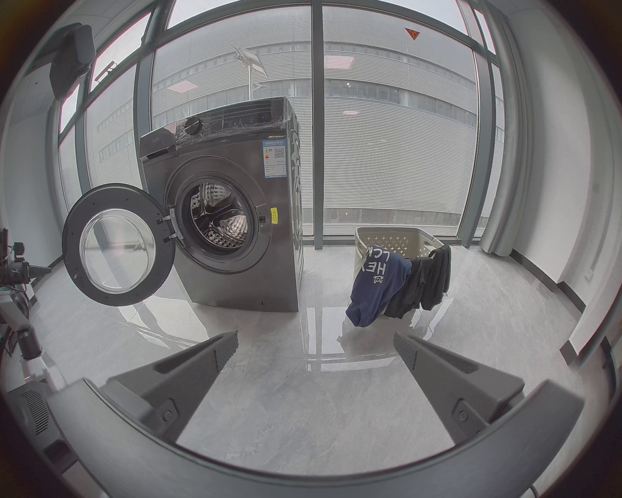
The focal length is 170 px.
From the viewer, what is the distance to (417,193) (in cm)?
126.1

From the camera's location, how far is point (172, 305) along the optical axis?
2.525 feet

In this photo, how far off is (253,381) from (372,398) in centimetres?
41.3

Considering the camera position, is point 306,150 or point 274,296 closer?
point 274,296

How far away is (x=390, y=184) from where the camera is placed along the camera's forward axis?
4.045 ft

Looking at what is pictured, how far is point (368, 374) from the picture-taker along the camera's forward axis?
505 mm

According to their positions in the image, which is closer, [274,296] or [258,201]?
[258,201]

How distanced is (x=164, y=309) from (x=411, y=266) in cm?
124.4

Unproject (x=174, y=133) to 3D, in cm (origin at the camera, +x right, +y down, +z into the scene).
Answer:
(-44.9, -37.8, 38.7)

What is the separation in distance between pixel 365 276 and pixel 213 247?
24.71 inches

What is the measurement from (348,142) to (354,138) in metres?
0.06

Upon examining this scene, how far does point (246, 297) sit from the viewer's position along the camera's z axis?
28.48 inches

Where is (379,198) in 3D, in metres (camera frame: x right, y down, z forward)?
(0.558, -0.407, 1.294)

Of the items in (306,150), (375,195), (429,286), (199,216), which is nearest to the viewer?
(429,286)

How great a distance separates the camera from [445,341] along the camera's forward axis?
568mm

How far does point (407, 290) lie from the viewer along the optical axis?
588mm

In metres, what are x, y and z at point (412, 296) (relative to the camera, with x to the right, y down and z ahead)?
(0.396, 0.189, 0.588)

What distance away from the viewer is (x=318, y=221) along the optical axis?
1.21 meters

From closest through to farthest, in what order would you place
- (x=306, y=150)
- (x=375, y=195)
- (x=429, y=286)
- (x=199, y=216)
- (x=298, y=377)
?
(x=298, y=377), (x=429, y=286), (x=199, y=216), (x=306, y=150), (x=375, y=195)

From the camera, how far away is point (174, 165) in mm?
445

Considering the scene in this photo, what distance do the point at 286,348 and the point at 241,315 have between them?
287 mm

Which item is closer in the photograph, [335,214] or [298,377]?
[298,377]

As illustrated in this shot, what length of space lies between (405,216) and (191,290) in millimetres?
1645
